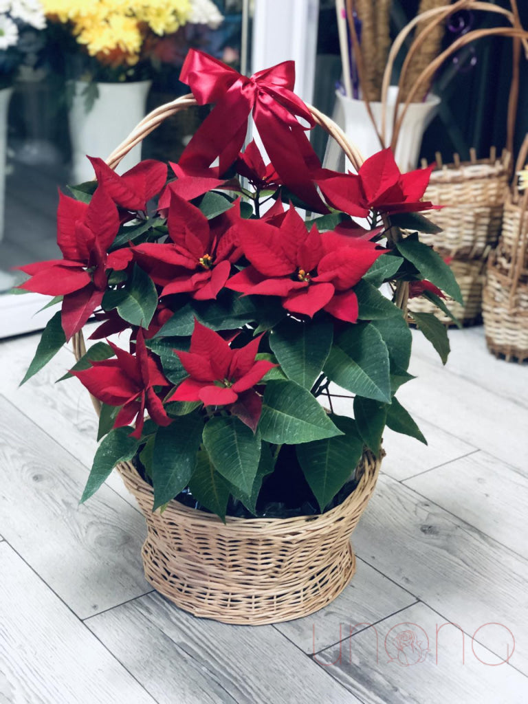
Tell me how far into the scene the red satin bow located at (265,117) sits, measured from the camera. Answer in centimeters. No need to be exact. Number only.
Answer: 128
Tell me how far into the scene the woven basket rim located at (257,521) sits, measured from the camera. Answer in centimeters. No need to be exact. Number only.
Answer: 130
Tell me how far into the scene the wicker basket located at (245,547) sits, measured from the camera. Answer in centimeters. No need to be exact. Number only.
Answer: 133
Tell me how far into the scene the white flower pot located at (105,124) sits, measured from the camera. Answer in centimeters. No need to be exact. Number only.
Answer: 219
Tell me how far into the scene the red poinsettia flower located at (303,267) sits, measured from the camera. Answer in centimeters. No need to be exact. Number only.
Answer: 124
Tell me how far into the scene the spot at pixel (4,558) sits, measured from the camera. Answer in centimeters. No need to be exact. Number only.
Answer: 152
